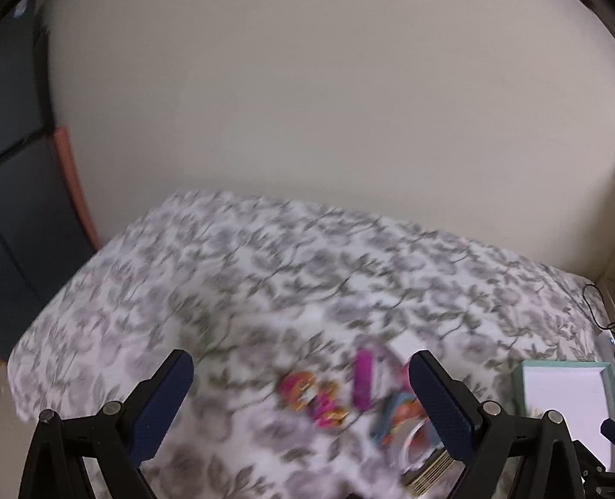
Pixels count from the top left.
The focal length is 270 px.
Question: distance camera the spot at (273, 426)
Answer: The spot at (273, 426) sits about 23.8 centimetres away.

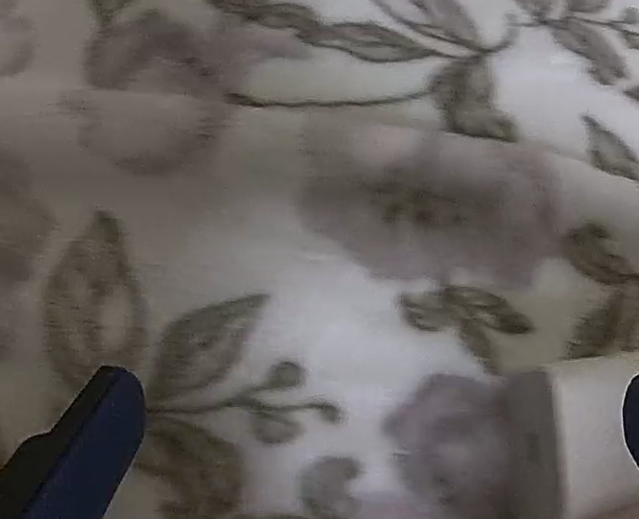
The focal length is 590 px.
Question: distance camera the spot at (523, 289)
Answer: The spot at (523, 289) sits about 15.6 centimetres away.

